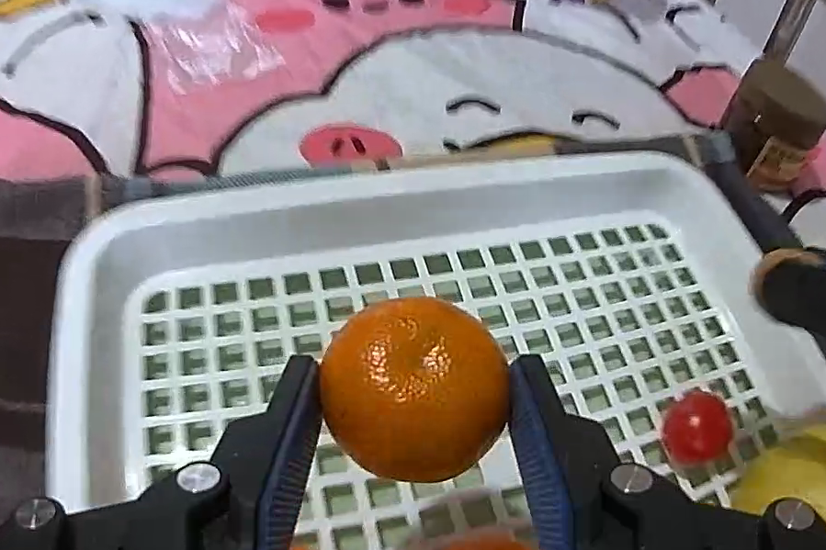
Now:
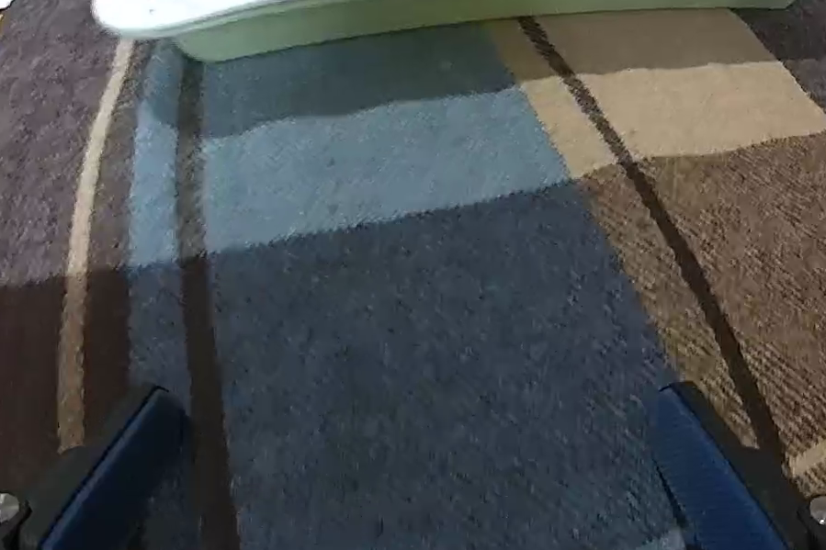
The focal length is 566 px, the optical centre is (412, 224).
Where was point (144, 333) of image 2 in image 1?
out of view
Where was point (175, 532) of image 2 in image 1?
out of view
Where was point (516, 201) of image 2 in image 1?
out of view
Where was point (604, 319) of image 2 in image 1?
out of view
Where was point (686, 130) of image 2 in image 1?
out of view
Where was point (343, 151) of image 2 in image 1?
out of view
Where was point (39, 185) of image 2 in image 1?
out of view
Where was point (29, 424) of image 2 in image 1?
out of view
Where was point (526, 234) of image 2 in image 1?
out of view
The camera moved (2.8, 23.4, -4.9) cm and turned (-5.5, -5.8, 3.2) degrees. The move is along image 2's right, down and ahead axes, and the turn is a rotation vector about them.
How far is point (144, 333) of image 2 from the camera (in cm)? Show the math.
Match in image 1: out of view, so can't triangulate
Depth ≈ 11.9 cm
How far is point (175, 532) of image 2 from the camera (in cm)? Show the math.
Match in image 1: out of view, so can't triangulate
Depth ≈ 9.3 cm
